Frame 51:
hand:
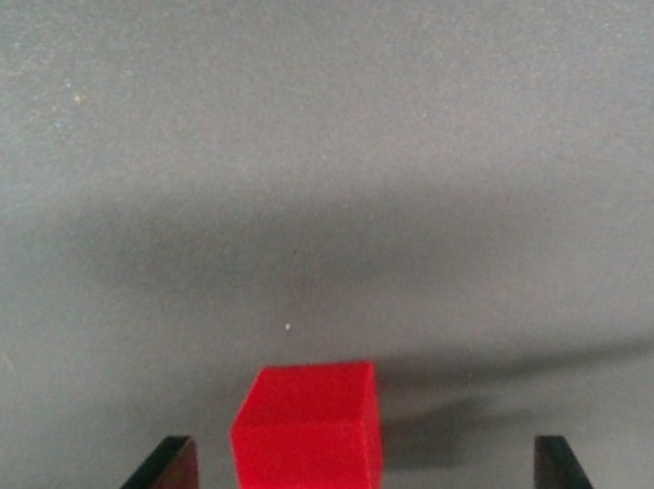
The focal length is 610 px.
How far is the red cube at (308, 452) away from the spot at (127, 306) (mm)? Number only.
72
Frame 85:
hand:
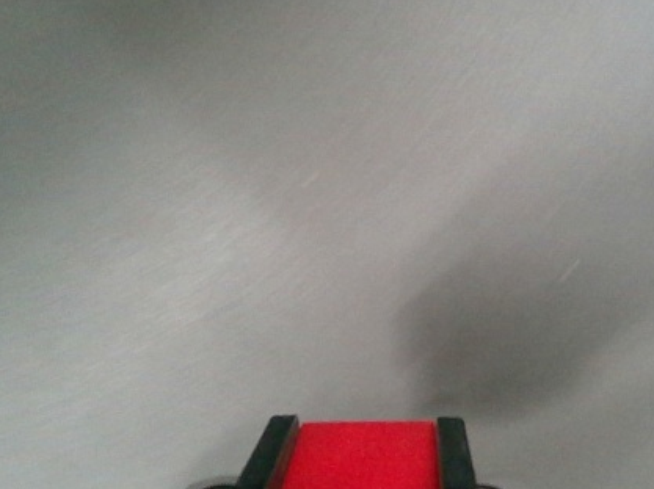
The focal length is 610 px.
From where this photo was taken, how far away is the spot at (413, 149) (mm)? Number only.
183
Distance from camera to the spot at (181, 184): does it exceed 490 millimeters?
no
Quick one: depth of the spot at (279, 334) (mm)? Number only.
200
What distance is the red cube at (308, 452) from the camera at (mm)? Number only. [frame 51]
152
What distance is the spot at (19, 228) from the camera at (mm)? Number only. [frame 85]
208
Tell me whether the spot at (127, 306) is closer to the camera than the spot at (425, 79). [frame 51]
no
